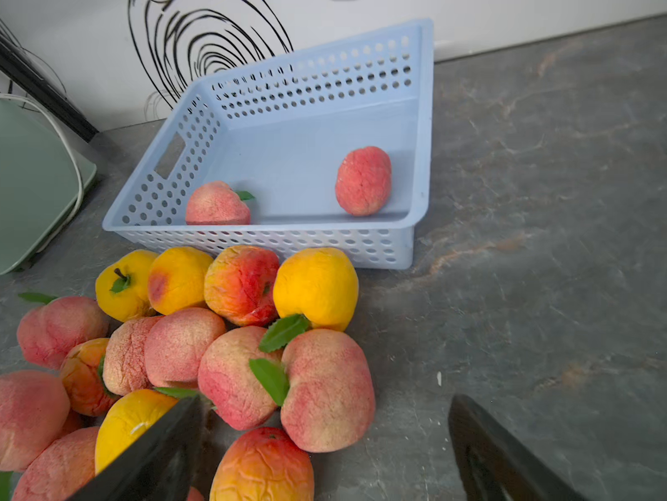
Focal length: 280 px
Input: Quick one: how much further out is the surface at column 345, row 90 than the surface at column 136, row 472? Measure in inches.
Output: 12.4 in
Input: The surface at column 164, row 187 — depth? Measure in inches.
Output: 14.3 in
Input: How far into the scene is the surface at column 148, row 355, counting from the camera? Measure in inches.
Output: 8.6 in
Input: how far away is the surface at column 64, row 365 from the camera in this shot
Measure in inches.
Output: 10.3 in
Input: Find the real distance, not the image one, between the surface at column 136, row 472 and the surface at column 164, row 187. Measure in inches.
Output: 14.7 in
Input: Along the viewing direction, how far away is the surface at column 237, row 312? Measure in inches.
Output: 9.3 in
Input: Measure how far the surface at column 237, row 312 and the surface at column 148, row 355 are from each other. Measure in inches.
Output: 2.9 in
